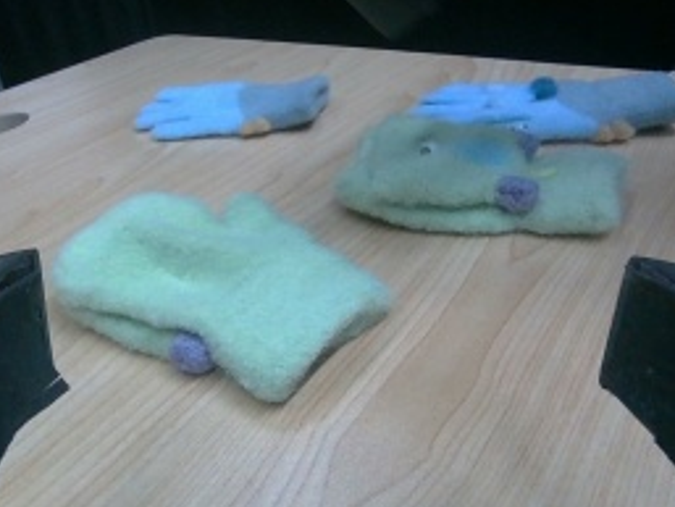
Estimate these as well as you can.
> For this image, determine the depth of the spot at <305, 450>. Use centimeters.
Approximately 15.7 centimeters
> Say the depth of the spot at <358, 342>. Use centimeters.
Approximately 19.2 centimeters
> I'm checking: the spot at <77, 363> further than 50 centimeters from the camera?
No
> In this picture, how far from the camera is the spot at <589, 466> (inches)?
Approximately 5.9 inches
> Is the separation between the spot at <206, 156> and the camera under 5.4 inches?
No
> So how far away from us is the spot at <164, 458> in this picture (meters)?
Approximately 0.156 meters
